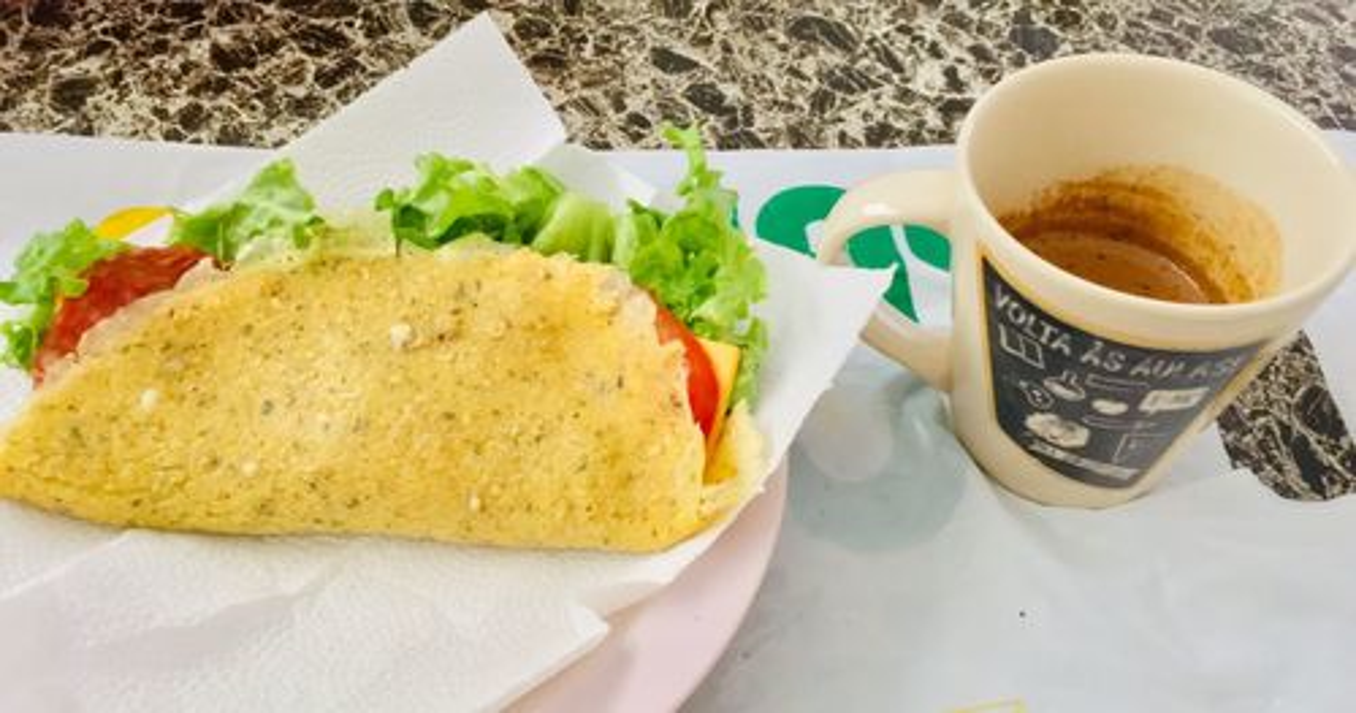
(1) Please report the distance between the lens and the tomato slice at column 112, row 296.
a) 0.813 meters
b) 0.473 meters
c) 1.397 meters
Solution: b)
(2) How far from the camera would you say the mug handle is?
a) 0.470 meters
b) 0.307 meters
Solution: a)
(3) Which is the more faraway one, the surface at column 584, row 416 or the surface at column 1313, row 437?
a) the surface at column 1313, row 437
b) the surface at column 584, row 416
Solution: a)
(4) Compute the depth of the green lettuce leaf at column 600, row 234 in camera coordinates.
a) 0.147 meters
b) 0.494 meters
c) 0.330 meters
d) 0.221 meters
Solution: b)
